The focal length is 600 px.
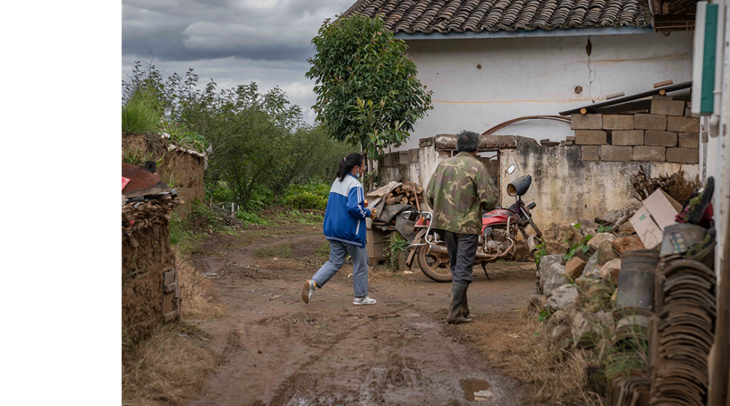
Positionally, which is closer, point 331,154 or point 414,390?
point 414,390

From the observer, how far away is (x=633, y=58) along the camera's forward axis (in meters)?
11.6

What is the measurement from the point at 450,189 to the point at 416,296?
2.13 m

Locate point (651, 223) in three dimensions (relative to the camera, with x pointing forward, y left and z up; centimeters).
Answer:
(452, -216, -16)

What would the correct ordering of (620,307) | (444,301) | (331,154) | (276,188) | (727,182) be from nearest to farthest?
(727,182), (620,307), (444,301), (276,188), (331,154)

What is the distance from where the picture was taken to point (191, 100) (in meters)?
17.8

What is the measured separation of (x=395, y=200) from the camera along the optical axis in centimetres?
1023

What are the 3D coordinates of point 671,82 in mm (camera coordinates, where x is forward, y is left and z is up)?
(11242, -5754, 2256)

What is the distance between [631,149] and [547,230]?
3.69m

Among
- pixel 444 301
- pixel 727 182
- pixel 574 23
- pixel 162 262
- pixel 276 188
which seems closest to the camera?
pixel 727 182

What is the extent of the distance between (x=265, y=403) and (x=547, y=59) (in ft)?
32.5

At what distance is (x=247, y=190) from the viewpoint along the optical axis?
19.9m

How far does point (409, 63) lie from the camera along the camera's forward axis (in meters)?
11.4

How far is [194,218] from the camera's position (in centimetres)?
1461

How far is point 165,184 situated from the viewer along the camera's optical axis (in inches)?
191

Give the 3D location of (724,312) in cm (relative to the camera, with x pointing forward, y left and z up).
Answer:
(289, -173, -53)

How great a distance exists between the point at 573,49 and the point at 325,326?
27.5ft

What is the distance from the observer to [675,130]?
33.2 feet

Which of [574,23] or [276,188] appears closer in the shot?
[574,23]

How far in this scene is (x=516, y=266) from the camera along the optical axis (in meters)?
10.2

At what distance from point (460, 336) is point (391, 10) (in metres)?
9.05

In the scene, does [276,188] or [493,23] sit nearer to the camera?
[493,23]

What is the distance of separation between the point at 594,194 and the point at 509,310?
4572 millimetres
